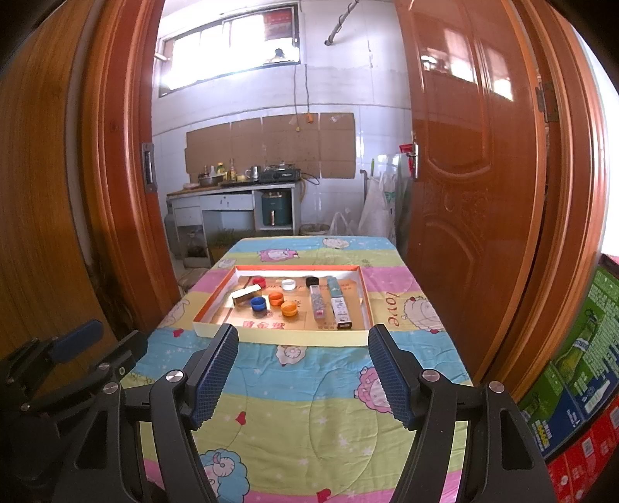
Of the spot at <200, 257> and the long printed box at <339, 305>, the one nearer the lens is the long printed box at <339, 305>.
From where the picture was taken, the gold box at <246, 295> is about 18.4in away.
The picture puts the spot at <388, 320> at a depth of 15.9in.
Between the spot at <201, 341> and the spot at <273, 177>, the greater distance from the camera belongs to the spot at <273, 177>.
The depth of the spot at <296, 434> is 8.7in.
Of the two, the spot at <197, 234> and the spot at <276, 169>, the farther is the spot at <197, 234>.
